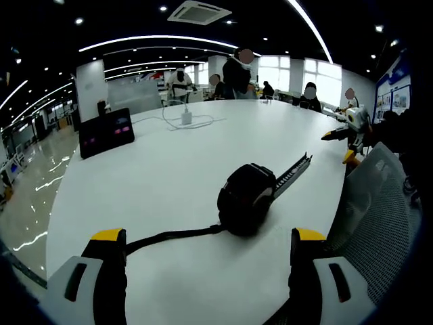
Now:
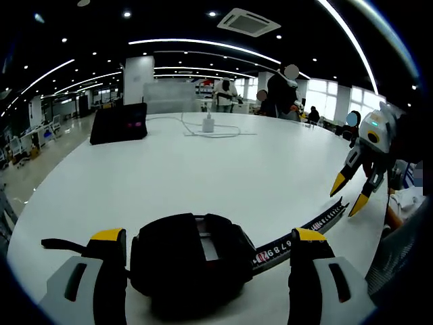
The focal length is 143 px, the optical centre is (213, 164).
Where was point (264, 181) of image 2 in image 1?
[250, 153]
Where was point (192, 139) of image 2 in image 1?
[176, 133]
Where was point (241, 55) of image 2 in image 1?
[191, 44]
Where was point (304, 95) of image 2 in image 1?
[257, 72]
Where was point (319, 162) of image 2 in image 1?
[284, 133]
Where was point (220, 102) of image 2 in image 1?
[176, 93]
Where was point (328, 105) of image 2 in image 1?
[281, 79]
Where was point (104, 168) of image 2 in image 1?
[117, 174]
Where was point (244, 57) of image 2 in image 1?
[194, 45]
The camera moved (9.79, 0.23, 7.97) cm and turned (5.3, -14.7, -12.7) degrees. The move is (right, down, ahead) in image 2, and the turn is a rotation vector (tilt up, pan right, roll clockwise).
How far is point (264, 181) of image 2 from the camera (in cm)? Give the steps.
In image 1: (250, 153)
Lens distortion: small
Corrected for the turn = (250, 153) rotated by (-5.3, 14.7, 12.7) degrees = (293, 179)
Disparity in x = 293 - 264 = 29 px
Pixels from centre = 293 - 213 = 80 px
Depth = (focal length * move right - pixels from centre * move ahead) / disparity = (143 * 9.79 - 80 * 7.97) / 29 = (1399.97 - 637.6) / 29 = 762.37 / 29 = 26.3 cm
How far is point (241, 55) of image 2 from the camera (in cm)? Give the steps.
In image 1: (191, 44)
Lens distortion: too large to triangulate
Depth by eye ~ 405.3 cm
